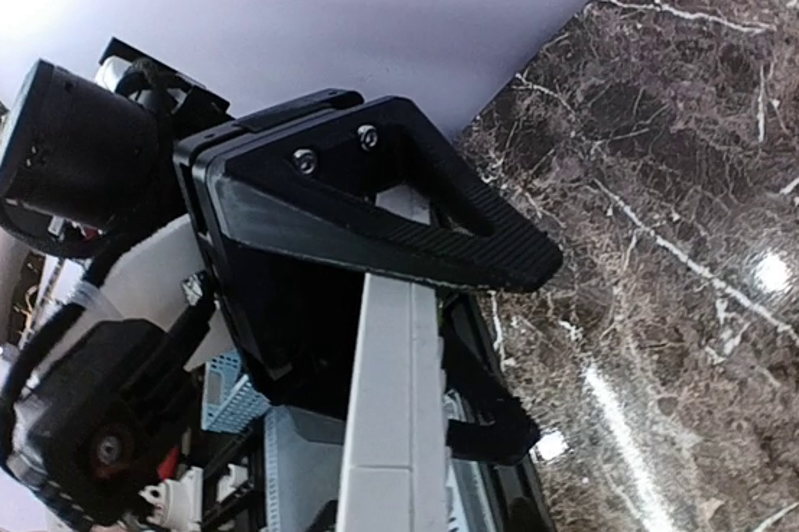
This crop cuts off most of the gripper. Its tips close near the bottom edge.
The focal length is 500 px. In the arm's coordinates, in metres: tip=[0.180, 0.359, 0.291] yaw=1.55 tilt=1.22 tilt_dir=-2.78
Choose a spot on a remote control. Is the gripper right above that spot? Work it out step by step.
Remote control: at (389, 415)
Going straight down, the gripper lands at: (739, 518)
Error right in the picture: about 0.018 m, ignoring height (the point only appears left of the landing spot because of the viewpoint)
Error up in the picture: about 0.014 m
Picture right, in the arm's axes = (cos(yaw), sin(yaw)) = (cos(1.55), sin(1.55)) = (0.021, 1.000)
Picture up, in the arm's axes = (-sin(yaw), cos(yaw)) = (-1.000, 0.021)
Move = error right * picture right + error up * picture up = 0.018 * (0.021, 1.000) + 0.014 * (-1.000, 0.021) = (-0.014, 0.018) m
New position = tip + move = (0.180, 0.359) + (-0.014, 0.018) = (0.166, 0.377) m
Distance to move = sqrt((-0.014)^2 + 0.018^2) = 0.023 m
Lined up (within 0.02 m)? 0.023 >= 0.02, so no
